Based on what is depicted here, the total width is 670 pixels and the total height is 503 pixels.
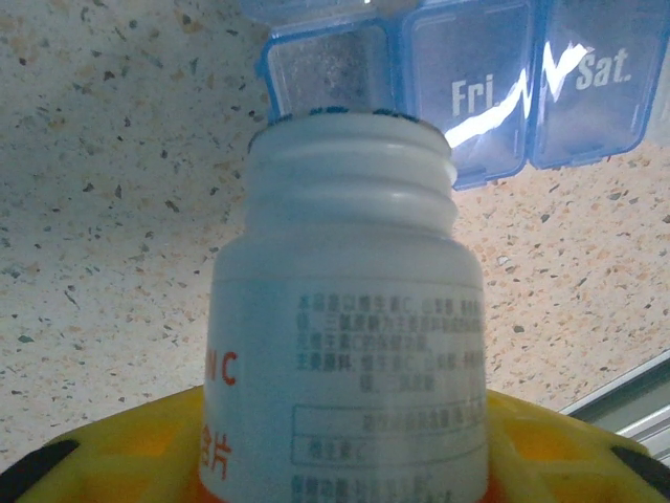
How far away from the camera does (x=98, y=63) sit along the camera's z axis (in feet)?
0.311

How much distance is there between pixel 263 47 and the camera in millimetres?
97

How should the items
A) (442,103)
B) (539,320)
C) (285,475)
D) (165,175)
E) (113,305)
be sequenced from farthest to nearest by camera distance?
(539,320), (113,305), (165,175), (442,103), (285,475)

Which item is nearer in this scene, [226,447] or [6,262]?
[226,447]

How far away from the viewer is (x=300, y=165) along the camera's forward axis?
6.5cm

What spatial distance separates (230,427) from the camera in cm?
6.1

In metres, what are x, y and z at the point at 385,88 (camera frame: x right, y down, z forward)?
(0.013, -0.042, 0.105)

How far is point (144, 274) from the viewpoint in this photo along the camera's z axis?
127 mm

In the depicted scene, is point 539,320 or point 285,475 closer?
point 285,475

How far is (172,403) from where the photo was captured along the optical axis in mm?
78

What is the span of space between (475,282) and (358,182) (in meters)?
0.026

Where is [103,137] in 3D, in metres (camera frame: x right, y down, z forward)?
(-0.060, -0.029, 0.104)

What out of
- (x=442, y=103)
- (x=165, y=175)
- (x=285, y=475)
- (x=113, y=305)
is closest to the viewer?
(x=285, y=475)

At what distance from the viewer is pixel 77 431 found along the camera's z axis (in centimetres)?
7.0

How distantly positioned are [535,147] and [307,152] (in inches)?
2.37

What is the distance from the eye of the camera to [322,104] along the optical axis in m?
0.105

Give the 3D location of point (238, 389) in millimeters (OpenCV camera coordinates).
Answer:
(-14, 21, 61)

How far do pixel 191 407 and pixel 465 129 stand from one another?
0.082 metres

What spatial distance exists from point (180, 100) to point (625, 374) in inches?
8.24

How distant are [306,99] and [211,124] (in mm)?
25

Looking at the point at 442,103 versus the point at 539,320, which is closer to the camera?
the point at 442,103

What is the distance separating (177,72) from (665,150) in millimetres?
142

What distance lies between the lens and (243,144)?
10.9cm
